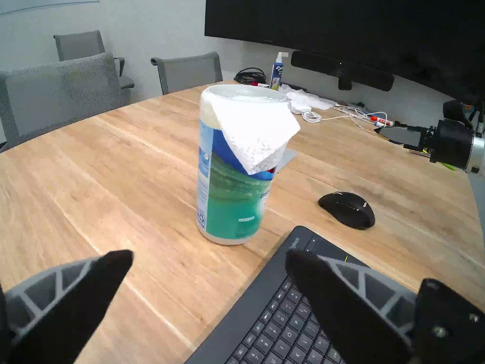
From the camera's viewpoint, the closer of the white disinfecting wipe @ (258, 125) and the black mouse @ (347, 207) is the white disinfecting wipe.
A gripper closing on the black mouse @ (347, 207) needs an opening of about 6.0 centimetres.
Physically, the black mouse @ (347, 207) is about 9.6 centimetres in length.
